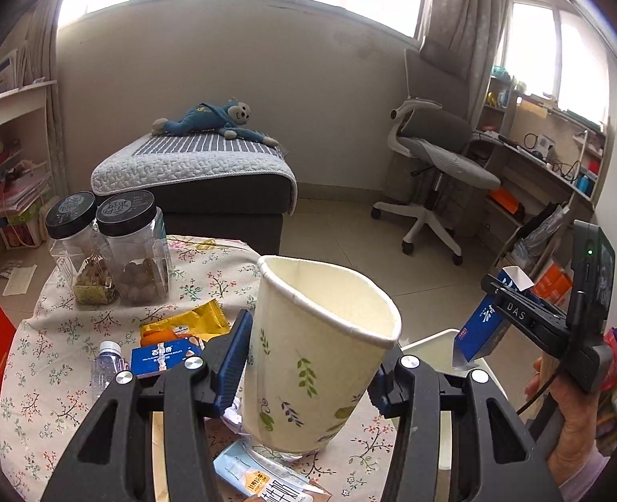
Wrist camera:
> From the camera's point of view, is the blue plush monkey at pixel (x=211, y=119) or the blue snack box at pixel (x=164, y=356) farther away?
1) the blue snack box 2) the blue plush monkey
2
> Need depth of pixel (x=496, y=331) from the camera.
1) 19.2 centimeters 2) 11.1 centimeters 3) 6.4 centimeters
1
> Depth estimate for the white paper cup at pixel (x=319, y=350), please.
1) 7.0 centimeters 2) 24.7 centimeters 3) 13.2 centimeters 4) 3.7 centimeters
1
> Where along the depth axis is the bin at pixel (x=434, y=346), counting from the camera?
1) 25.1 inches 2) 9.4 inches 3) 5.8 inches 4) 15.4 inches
4
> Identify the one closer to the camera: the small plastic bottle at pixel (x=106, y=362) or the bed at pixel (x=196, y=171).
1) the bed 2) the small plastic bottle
2
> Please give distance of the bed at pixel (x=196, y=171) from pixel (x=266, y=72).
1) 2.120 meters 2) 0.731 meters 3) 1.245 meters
2
